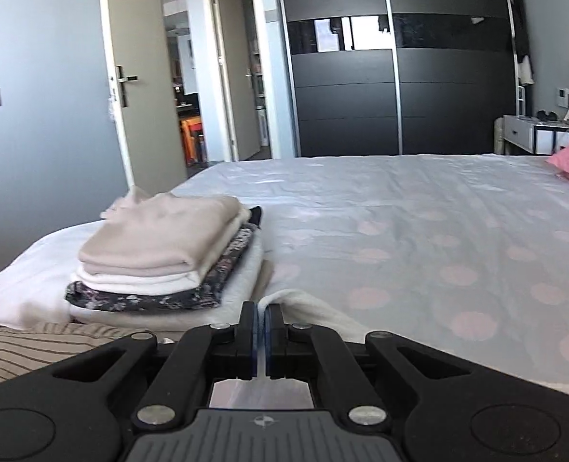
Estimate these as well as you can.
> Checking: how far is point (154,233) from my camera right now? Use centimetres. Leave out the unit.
45.0
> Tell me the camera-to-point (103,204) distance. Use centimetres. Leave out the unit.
187.6
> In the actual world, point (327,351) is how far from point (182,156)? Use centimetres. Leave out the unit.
286.3
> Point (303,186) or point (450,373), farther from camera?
point (303,186)
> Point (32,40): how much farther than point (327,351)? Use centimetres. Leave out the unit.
111.6
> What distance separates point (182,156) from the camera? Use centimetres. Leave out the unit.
275.8
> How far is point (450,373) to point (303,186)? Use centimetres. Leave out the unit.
109.9
